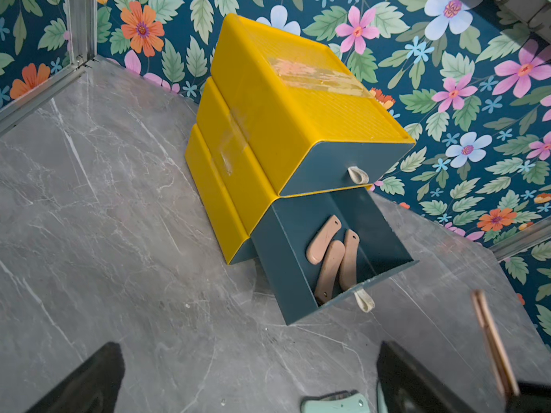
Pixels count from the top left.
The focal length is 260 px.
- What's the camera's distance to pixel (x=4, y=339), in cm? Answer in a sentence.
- The distance between the lens and pixel (x=4, y=339) is 22.1 centimeters.
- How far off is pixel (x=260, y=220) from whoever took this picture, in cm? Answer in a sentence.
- From the lens, pixel (x=260, y=220) is about 29.9 centimeters away.
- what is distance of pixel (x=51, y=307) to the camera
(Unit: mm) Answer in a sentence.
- Measured from the camera, pixel (x=51, y=307) is 251 millimeters away.
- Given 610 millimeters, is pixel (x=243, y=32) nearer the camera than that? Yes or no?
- yes
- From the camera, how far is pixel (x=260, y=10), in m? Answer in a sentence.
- Pixel (x=260, y=10) is at a depth of 0.480 meters.
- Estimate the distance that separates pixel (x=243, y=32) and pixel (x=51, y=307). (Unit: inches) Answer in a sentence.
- The distance of pixel (x=243, y=32) from pixel (x=51, y=307) is about 13.4 inches.
